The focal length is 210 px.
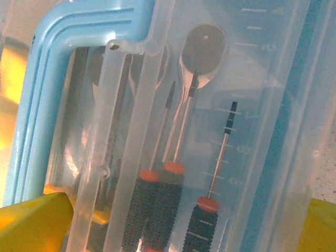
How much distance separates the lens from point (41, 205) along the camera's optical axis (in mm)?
78

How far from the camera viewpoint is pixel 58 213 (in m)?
0.085

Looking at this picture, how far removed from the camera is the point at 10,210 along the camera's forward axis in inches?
2.95

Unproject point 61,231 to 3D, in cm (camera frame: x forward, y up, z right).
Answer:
(8.7, -4.4, -4.6)

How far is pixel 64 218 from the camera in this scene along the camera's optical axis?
0.089 meters

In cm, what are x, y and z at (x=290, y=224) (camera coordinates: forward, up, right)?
(8.2, -3.9, 4.9)

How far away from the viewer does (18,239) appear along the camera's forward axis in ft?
0.209

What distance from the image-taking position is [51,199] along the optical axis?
0.273 feet

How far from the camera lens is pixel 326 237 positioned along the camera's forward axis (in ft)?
0.209

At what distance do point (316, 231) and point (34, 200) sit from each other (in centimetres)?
10.5

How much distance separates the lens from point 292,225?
0.082 meters
